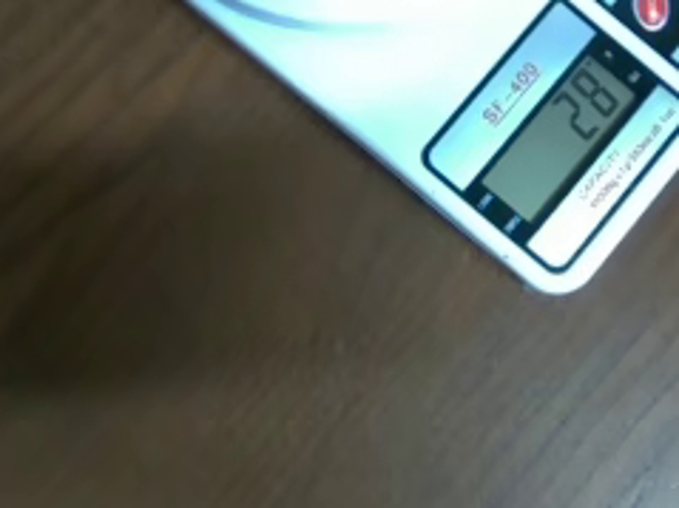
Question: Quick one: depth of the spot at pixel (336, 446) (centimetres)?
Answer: 28.2

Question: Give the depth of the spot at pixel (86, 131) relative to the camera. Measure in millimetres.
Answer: 306

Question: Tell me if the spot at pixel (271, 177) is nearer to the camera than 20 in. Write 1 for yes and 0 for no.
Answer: 1

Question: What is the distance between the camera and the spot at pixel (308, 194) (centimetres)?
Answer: 29.5

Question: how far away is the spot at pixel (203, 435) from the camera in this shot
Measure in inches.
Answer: 11.3

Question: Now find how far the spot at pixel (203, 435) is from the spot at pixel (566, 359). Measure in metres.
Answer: 0.113

